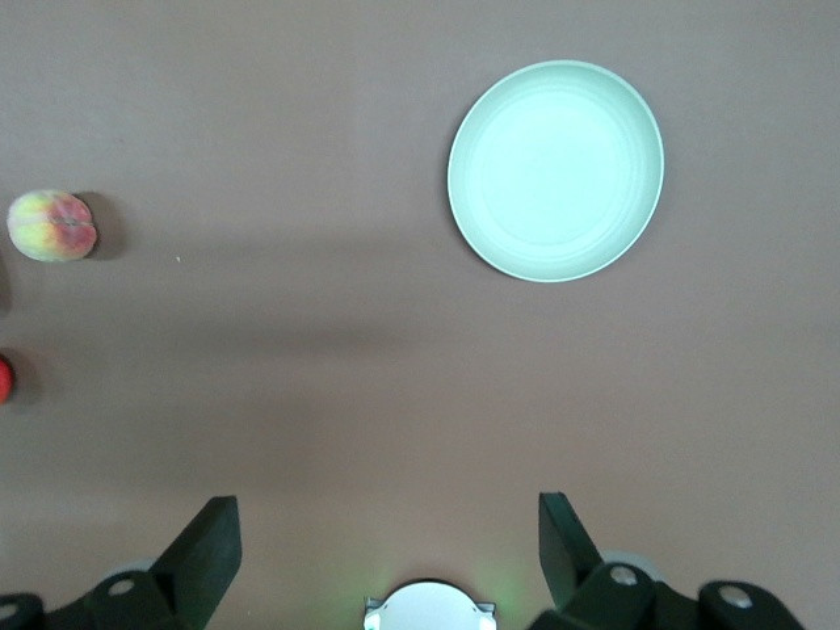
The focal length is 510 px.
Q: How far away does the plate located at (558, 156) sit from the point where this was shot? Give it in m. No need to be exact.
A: Close to 0.54 meters.
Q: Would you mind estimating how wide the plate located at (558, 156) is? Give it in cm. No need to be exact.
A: It measures about 23 centimeters.
